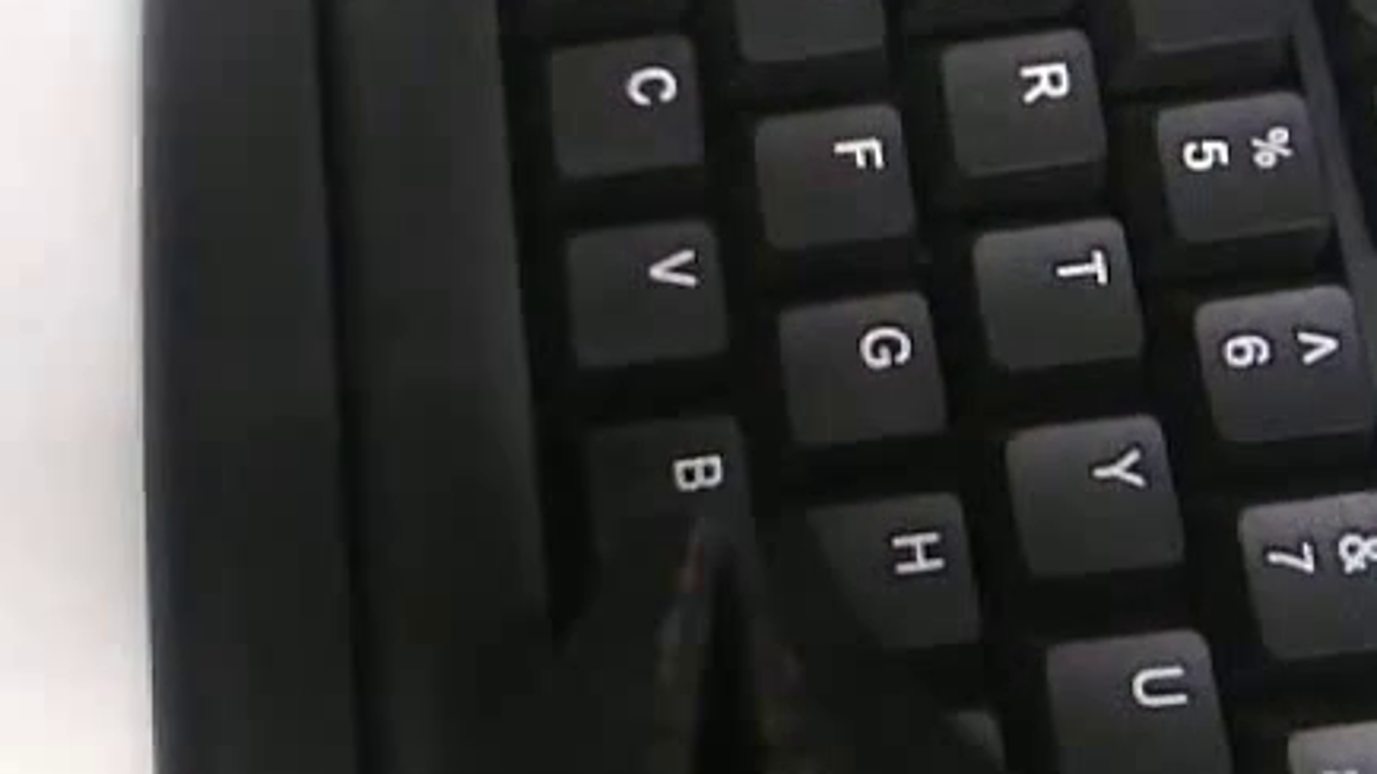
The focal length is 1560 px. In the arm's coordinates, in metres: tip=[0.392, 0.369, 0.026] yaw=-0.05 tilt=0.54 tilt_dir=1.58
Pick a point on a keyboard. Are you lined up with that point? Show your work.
Keyboard: at (953, 71)
Where the gripper would land: (722, 692)
Gap right in the image ≈ 0.022 m
Gap up in the image ≈ 0.058 m
Image right, in the arm's axes = (cos(yaw), sin(yaw)) = (cos(-0.05), sin(-0.05)) = (0.999, -0.050)
Image up, in the arm's axes = (-sin(yaw), cos(yaw)) = (0.050, 0.999)
Move = gap right × image right + gap up × image up = 0.022 × (0.999, -0.050) + 0.058 × (0.050, 0.999) = (0.025, 0.057) m
Target = tip + move = (0.392, 0.369) + (0.025, 0.057) = (0.417, 0.426) m
Length of the move = √(0.025² + 0.057²) = 0.062 m
Lined up (within 0.02 m)? 0.062 ≥ 0.02, so no
